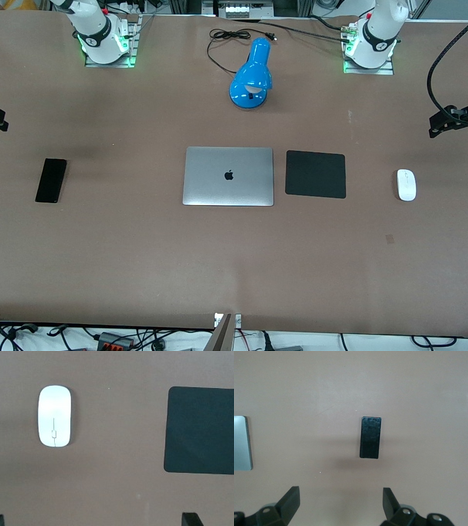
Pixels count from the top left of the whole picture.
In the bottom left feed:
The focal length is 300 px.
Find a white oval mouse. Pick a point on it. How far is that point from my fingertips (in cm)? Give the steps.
Where the fingertips would meet: pixel (94, 519), depth ≈ 16.4 cm
White oval mouse: pixel (55, 417), depth ≈ 53.5 cm
Ahead = object depth - fingertip depth = 53.5 - 16.4 = 37.1 cm
Right of the fingertips ≈ -9.4 cm
Down from the fingertips ≈ -4.3 cm
Straight-line distance = √(ahead² + right² + down²) = √(37.1² + (-9.4)² + (-4.3)²) = 38.5 cm
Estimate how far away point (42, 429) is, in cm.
53.8
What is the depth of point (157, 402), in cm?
54.6
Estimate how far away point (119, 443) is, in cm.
55.6
